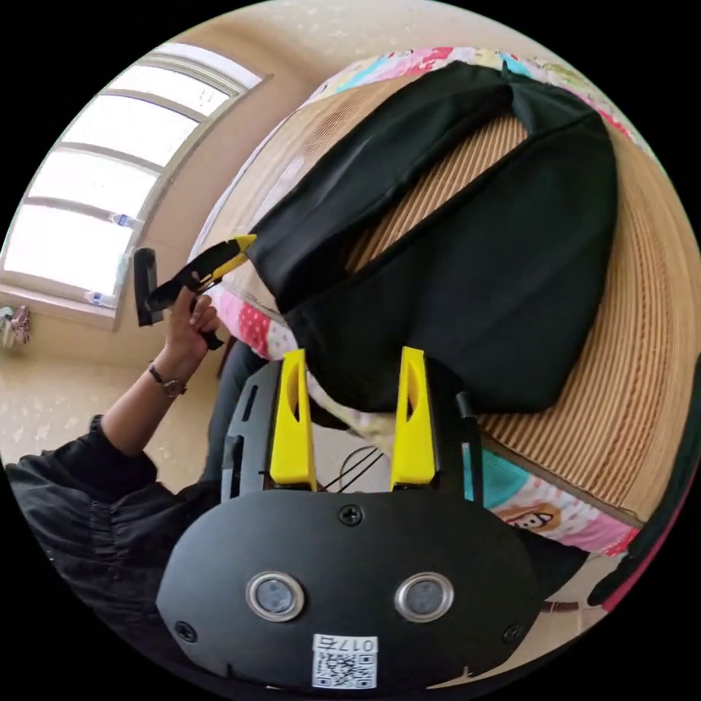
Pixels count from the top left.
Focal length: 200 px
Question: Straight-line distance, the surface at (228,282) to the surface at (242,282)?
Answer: around 0.045 m

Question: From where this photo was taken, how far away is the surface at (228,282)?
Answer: around 0.269 m

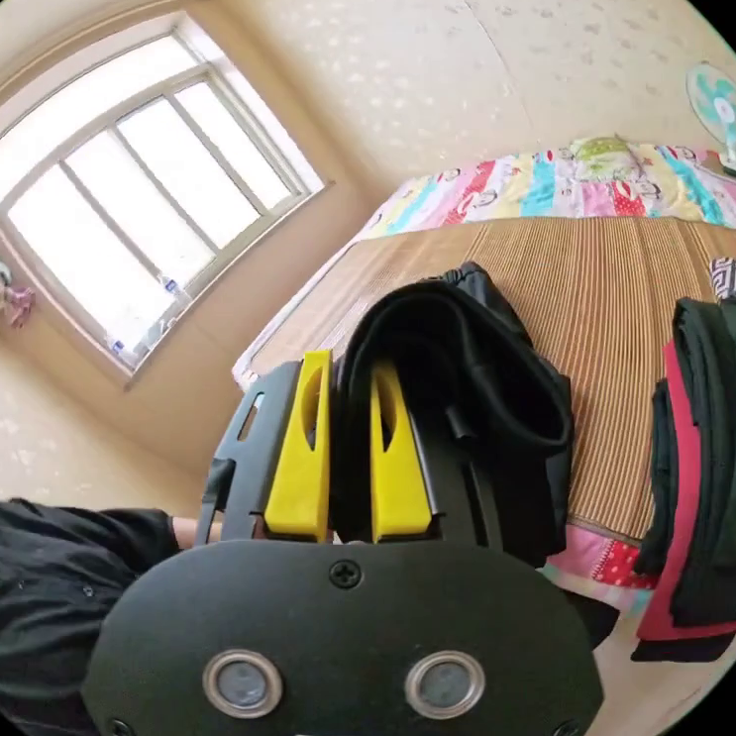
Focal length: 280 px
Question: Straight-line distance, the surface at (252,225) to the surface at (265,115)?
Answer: around 0.808 m

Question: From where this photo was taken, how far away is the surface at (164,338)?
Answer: around 1.226 m

